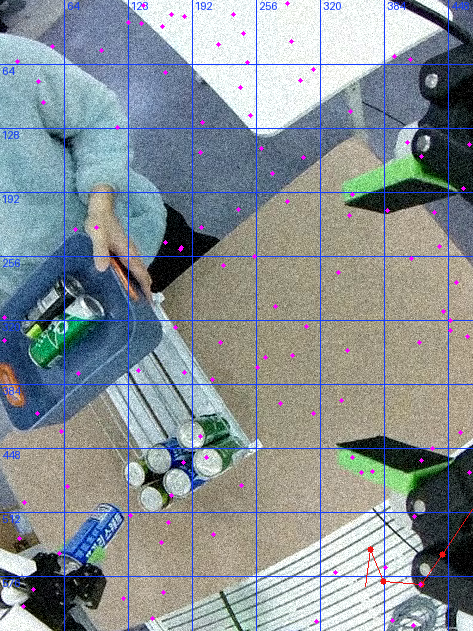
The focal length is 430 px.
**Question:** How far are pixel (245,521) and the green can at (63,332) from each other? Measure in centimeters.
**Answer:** 50.6 centimetres

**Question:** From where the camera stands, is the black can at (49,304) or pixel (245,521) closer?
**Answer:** The black can at (49,304)

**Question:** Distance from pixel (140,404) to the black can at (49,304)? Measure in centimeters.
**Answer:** 33.7 centimetres

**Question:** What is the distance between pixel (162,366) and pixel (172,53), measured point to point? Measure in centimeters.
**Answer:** 196.3 centimetres

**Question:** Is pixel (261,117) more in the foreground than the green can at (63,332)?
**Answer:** No

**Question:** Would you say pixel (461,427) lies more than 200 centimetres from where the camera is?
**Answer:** No

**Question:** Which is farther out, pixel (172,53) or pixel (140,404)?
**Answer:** Pixel (172,53)

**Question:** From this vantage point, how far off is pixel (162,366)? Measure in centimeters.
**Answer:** 87.2 centimetres

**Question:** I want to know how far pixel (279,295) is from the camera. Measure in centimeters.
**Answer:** 81.2 centimetres

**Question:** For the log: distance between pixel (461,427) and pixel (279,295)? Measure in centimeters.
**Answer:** 42.3 centimetres

